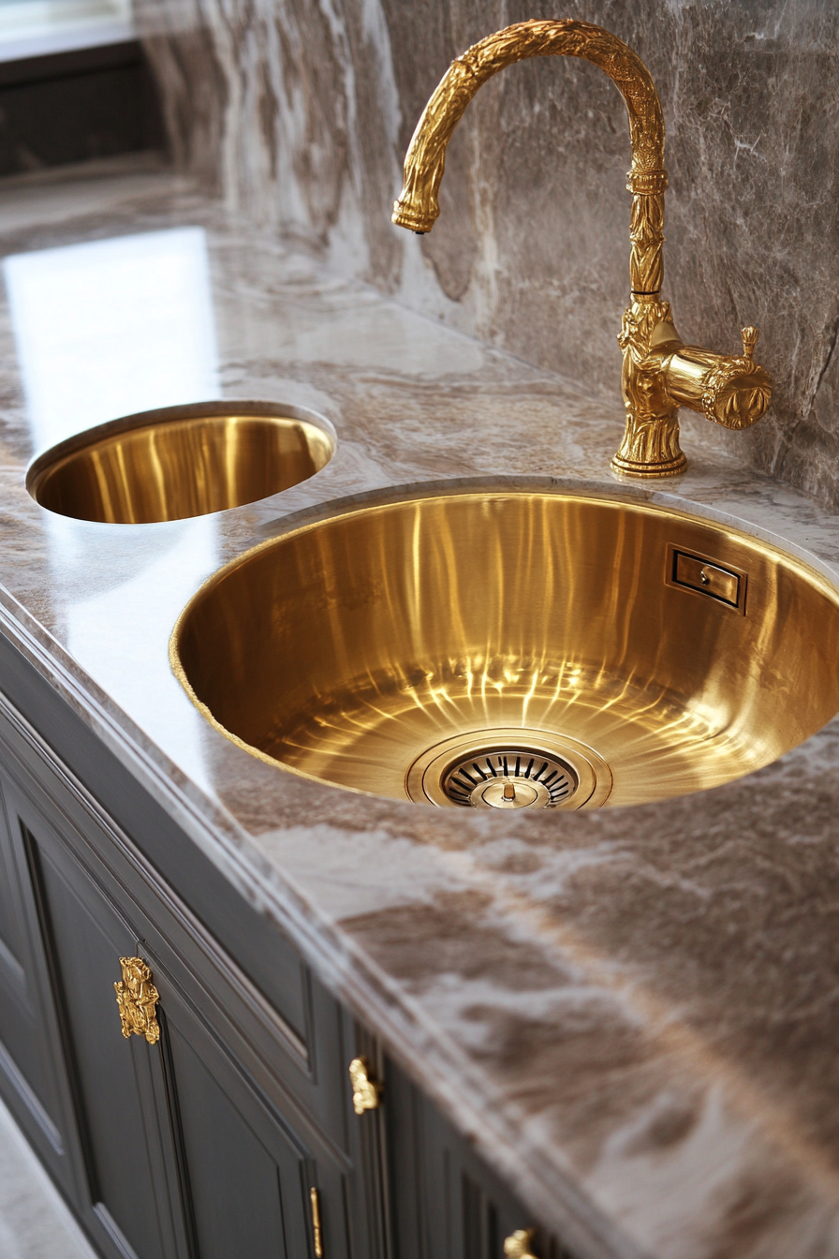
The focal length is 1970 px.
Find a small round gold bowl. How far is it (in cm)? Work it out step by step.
Location: (180, 461)
Edges: (26, 486), (333, 438)
Apparent span = sqrt((333 - 26)**2 + (486 - 438)**2) = 311 px
Real span ~ 21.9 cm
Depth = focal length * real span / apparent span = 1970 * 21.9 / 311 = 138.7 cm
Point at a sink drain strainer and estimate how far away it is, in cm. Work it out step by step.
Location: (508, 771)
Edges: (407, 773), (609, 771)
Apparent span = sqrt((609 - 407)**2 + (773 - 771)**2) = 202 px
Real span ~ 11.8 cm
Depth = focal length * real span / apparent span = 1970 * 11.8 / 202 = 115.1 cm
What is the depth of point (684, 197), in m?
1.198
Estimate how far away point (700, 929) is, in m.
0.858
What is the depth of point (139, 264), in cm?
172.2
